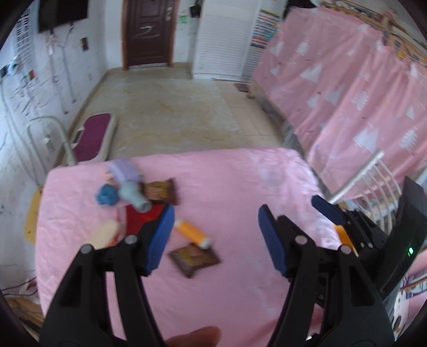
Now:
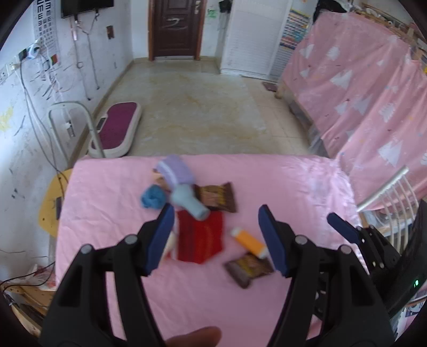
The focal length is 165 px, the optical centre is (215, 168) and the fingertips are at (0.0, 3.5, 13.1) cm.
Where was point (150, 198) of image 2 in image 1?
[103, 195]
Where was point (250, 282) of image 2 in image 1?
[194, 272]
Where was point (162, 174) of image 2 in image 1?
[112, 173]
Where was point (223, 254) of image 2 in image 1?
[167, 245]
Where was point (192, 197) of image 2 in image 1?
[136, 192]
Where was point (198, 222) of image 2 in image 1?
[140, 214]
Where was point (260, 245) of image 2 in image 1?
[202, 235]
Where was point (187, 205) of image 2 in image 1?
[132, 199]
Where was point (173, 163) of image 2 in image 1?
[122, 164]
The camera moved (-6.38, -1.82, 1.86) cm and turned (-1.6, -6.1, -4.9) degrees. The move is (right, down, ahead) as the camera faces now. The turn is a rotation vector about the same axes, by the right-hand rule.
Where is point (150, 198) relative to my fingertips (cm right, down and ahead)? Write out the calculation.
Match in image 1: (103, 195)
Lens distortion: too large to triangulate
Depth: about 20.1 cm
Right of the camera: about -8.6 cm
Down from the camera: about 3.9 cm
Offset = (right, down, depth) - fingertips = (-8.6, 3.9, 20.1) - (0.0, 3.5, 13.1) = (-8.6, 0.4, 7.0) cm
Would closing now pinch that exact spot? no
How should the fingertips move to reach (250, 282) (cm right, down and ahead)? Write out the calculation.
Match in image 1: (194, 272)
Lens distortion: too large to triangulate
Depth: about 16.8 cm
Right of the camera: about 4.4 cm
Down from the camera: about 14.4 cm
Offset = (right, down, depth) - fingertips = (4.4, 14.4, 16.8) - (0.0, 3.5, 13.1) = (4.4, 10.9, 3.7) cm
Would closing now pinch that exact spot? no
